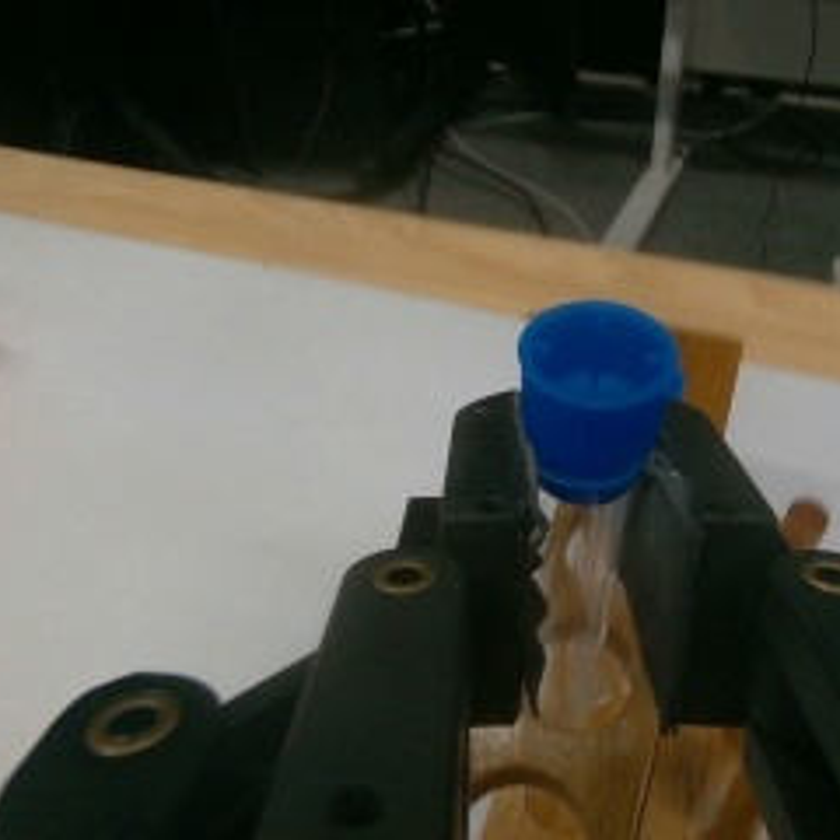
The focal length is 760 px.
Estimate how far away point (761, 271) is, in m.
1.43
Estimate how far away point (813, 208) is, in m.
1.58
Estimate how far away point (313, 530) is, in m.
0.27
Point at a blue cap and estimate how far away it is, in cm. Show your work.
Location: (600, 365)
Opposite edges: (600, 302), (600, 502)
Size in the image = 502 - 302 = 200 px
Real size: about 1.9 cm
Depth = focal length * real size / size in the image = 760 * 1.9 / 200 = 7.2 cm
